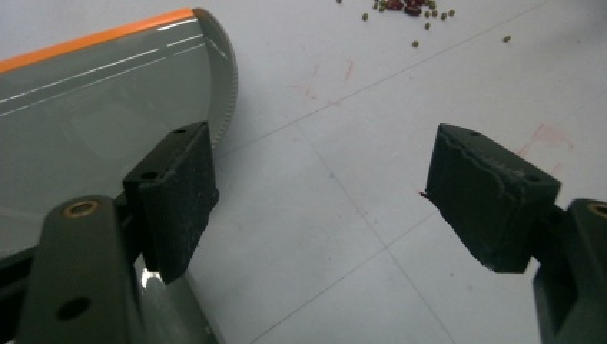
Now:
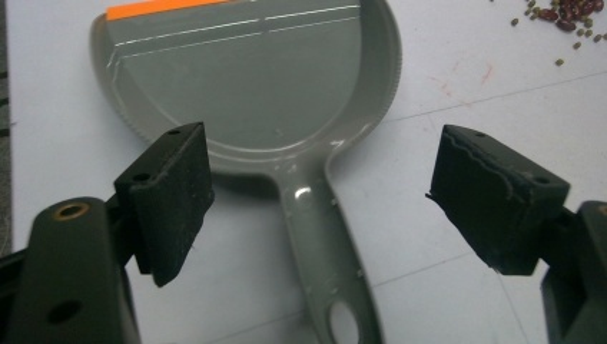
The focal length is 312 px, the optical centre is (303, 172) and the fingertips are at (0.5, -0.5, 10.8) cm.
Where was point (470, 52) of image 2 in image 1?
[327, 53]
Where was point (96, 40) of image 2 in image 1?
out of view
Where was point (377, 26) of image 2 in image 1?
[218, 49]
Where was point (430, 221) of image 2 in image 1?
[318, 237]
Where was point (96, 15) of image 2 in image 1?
out of view
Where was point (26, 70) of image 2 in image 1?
out of view
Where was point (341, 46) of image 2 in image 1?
[190, 76]
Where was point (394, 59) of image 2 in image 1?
[230, 79]
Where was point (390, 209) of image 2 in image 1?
[270, 236]
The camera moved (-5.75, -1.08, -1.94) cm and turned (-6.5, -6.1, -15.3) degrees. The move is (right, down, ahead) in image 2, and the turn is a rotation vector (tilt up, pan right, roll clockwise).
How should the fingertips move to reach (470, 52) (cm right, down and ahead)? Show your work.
In image 1: (327, 53)
Lens distortion: small
With the camera's turn undone = (327, 53) rotated by (6.5, 6.1, 15.3) degrees = (400, 24)
Shift in x = 400 - 470 = -70 px
Pixels from centre = 400 - 303 = 97 px
Depth = (focal length · move right - pixels from centre · move ahead) / shift = (312 · (-5.75) - 97 · (-1.94)) / (-70) = (-1794 - (-188.18)) / (-70) = -1605.82 / (-70) = 22.9 cm
Right of the camera ≈ 12.4 cm
Down from the camera ≈ -8.9 cm
From the fingertips = (right, down, depth) - fingertips = (12.4, -8.9, 22.9) - (0.5, -0.5, 10.8) = (11.9, -8.4, 12.1) cm
If I closed now, would that point be between the fingertips? no
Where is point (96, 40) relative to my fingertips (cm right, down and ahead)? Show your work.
In image 1: out of view, so can't triangulate
Estimated depth ≈ 18.8 cm
Right of the camera = (x - centre x) · depth / focal length = (96 - 303) · 18.8 / 312 = -12.5 cm
Down from the camera = (y - centre y) · depth / focal length = (40 - 172) · 18.8 / 312 = -8.0 cm
From the fingertips = (right, down, depth) - fingertips = (-12.5, -8.0, 18.8) - (0.5, -0.5, 10.8) = (-13.0, -7.5, 8.0) cm
If I closed now, would that point be between the fingertips? no
